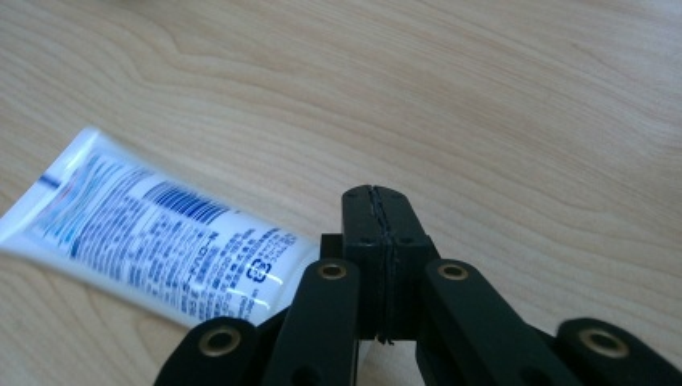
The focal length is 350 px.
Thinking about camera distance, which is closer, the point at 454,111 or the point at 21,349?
the point at 21,349

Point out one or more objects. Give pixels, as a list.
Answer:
- tube (152, 230)

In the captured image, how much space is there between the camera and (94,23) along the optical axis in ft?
0.680

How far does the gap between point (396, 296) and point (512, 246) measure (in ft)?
0.272

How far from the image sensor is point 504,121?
167 millimetres

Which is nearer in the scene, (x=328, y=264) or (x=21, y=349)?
(x=328, y=264)

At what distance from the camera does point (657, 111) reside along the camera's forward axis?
0.168 m

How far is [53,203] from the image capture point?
13.9 cm

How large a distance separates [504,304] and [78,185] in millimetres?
157

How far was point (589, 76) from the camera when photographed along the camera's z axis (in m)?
0.178

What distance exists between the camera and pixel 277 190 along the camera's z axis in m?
0.154

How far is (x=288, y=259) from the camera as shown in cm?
11.5

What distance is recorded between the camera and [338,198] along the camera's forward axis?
0.152 m

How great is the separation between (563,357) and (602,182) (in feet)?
0.421

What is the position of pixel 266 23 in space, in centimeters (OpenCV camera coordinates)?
(-4.3, -10.0, 20.2)

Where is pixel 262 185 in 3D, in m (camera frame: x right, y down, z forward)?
(-0.034, -0.004, 0.155)

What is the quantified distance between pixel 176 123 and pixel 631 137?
8.57 inches

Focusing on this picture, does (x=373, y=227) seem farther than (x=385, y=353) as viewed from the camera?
No
